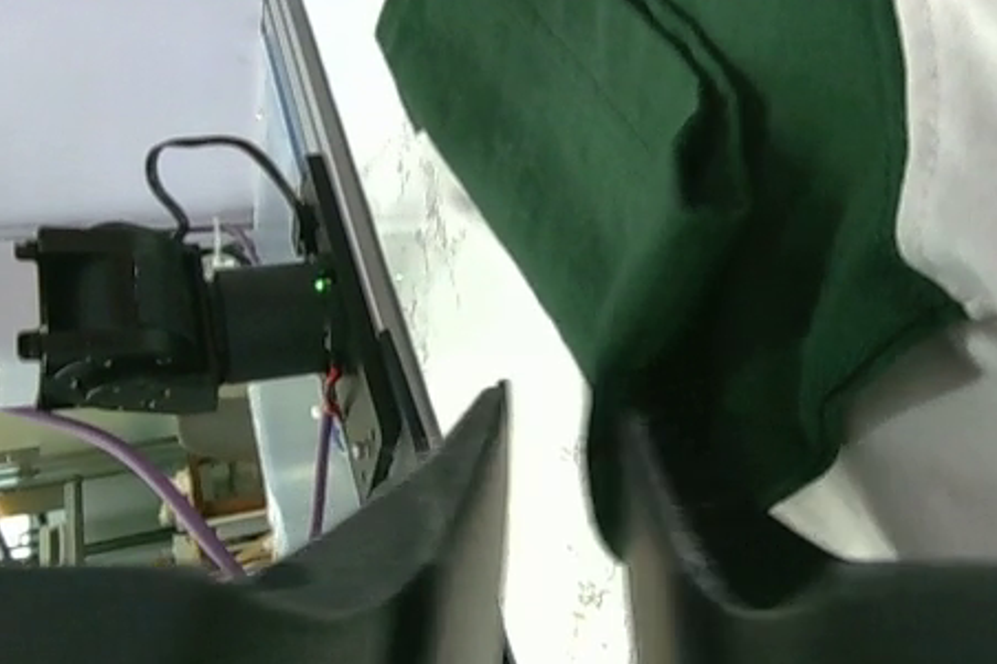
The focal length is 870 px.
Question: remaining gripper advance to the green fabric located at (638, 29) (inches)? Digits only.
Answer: 2.6

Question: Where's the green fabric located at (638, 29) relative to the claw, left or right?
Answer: right

